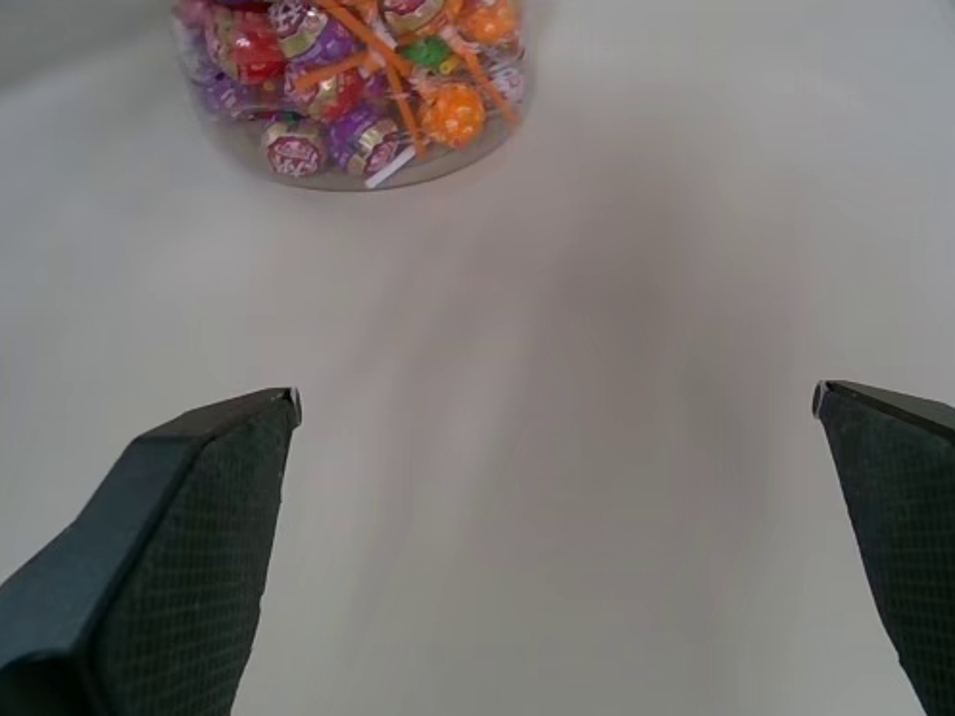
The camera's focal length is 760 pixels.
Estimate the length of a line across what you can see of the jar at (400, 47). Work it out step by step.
True size ~ 11.9 cm
Edges: (177, 47), (525, 47)
Size in pixels = 525 - 177 = 348 px
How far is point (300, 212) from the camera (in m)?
0.288
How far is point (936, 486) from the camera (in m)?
0.075
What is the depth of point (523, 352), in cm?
24.2
